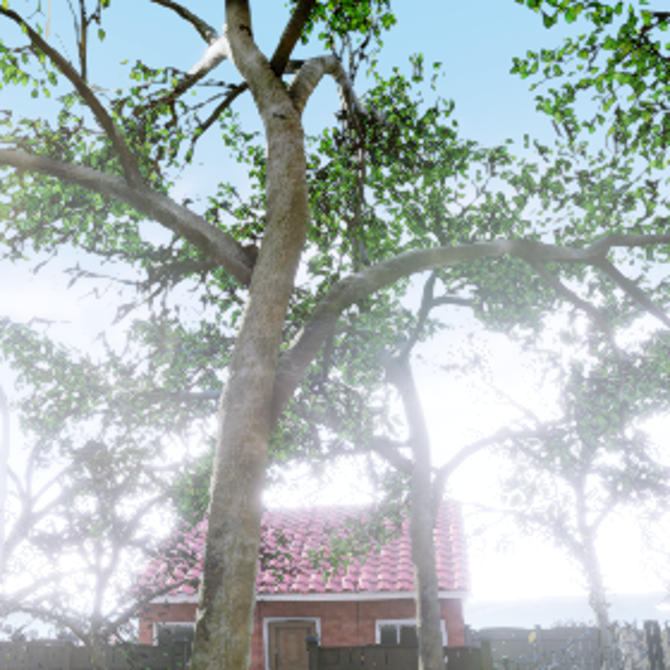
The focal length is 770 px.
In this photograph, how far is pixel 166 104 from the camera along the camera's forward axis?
1105cm

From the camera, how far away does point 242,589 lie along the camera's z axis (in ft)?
18.7

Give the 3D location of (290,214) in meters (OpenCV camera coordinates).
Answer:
(-0.48, -1.06, 7.19)

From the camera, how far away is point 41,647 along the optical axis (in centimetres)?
1769

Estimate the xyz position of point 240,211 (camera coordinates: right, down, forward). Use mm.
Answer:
(-2605, -3031, 19916)

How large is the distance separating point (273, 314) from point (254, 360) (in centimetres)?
48

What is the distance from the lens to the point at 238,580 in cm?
571

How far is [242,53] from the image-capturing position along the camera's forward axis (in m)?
8.48

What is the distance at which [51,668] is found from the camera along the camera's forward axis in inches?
688

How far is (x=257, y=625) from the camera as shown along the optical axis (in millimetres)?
22563

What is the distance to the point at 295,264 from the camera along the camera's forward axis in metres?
7.06

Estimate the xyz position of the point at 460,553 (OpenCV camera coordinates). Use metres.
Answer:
(3.66, 6.86, 23.58)

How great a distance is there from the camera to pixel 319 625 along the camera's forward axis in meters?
22.3
